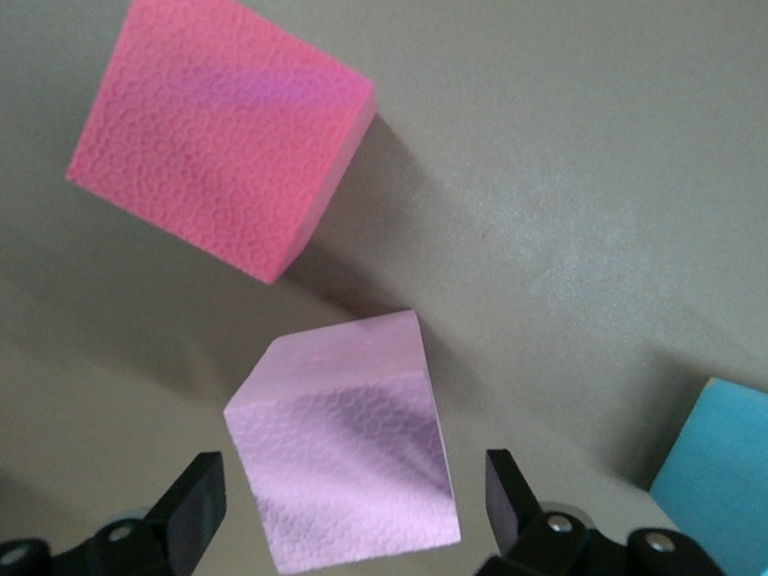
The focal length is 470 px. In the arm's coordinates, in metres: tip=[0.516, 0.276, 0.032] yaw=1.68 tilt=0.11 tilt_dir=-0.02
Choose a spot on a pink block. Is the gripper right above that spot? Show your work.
Pink block: at (348, 463)
Spot straight below the gripper: (356, 458)
Offset right in the picture: about 0.001 m
Offset up in the picture: about 0.018 m
Picture right, in the arm's axes = (cos(yaw), sin(yaw)) = (cos(1.68), sin(1.68)) = (-0.109, 0.994)
Picture up, in the arm's axes = (-sin(yaw), cos(yaw)) = (-0.994, -0.109)
Move = offset right * picture right + offset up * picture up = 0.001 * (-0.109, 0.994) + 0.018 * (-0.994, -0.109) = (-0.018, -0.001) m
New position = tip + move = (0.516, 0.276) + (-0.018, -0.001) = (0.498, 0.275) m
Distance to move = sqrt((-0.018)^2 + (-0.001)^2) = 0.018 m
Lined up (within 0.02 m)? 0.018 < 0.02, so yes
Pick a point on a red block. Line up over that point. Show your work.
Red block: at (222, 126)
Spot straight below the gripper: (356, 458)
Offset right in the picture: about -0.027 m
Offset up in the picture: about 0.110 m
Picture right, in the arm's axes = (cos(yaw), sin(yaw)) = (cos(1.68), sin(1.68)) = (-0.109, 0.994)
Picture up, in the arm's axes = (-sin(yaw), cos(yaw)) = (-0.994, -0.109)
Move = offset right * picture right + offset up * picture up = -0.027 * (-0.109, 0.994) + 0.110 * (-0.994, -0.109) = (-0.106, -0.039) m
New position = tip + move = (0.516, 0.276) + (-0.106, -0.039) = (0.410, 0.237) m
Distance to move = sqrt((-0.106)^2 + (-0.039)^2) = 0.113 m
Lined up before the move (within 0.02 m)? 0.113 >= 0.02, so no
